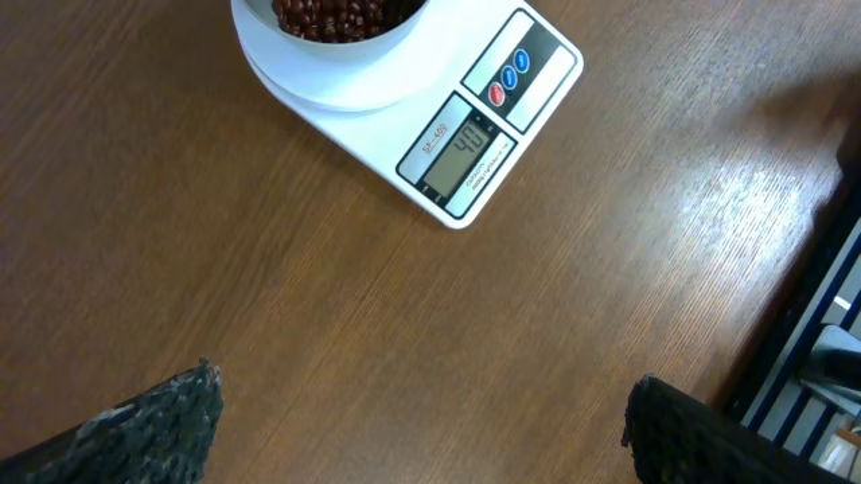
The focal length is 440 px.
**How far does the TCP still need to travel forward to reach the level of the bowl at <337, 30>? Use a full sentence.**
Projected onto the approach axis, the distance from the fingertips to the bowl at <337, 30> comes to 0.217 m.

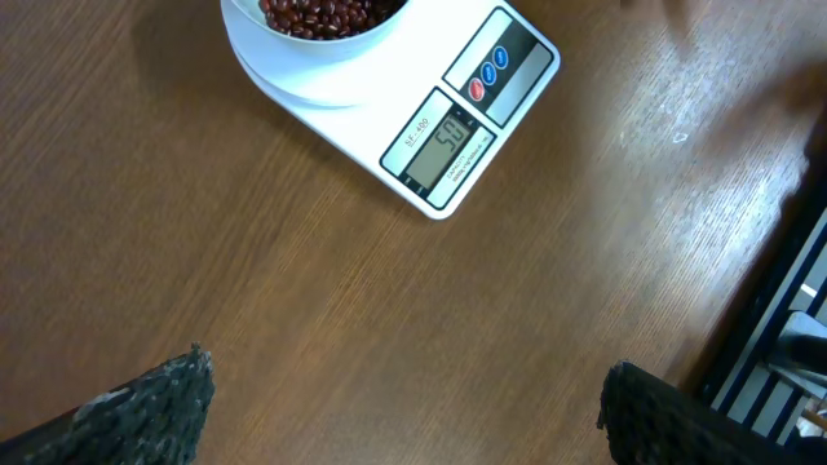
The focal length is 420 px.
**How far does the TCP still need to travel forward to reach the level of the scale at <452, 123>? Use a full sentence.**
Projected onto the approach axis, the distance from the fingertips to the scale at <452, 123> comes to 0.225 m.

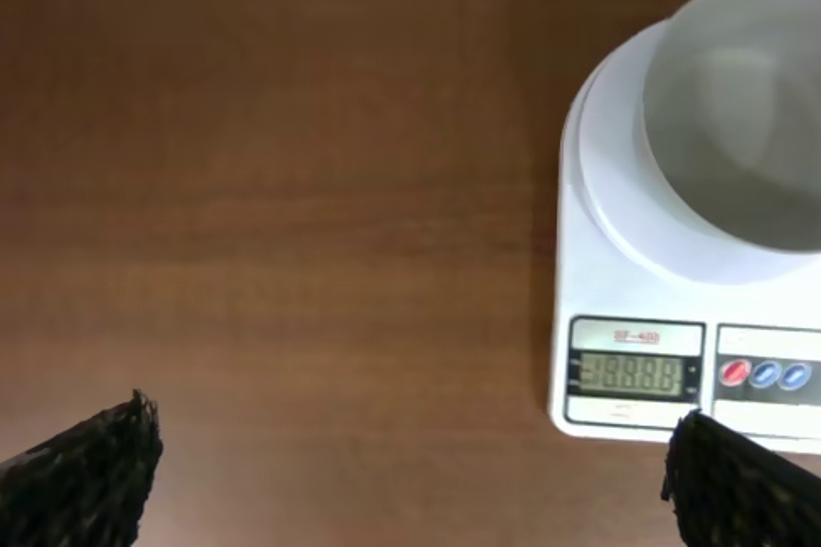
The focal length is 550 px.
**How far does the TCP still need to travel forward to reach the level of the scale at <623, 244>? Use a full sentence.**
Projected onto the approach axis, the distance from the fingertips to the scale at <623, 244> comes to 0.171 m.

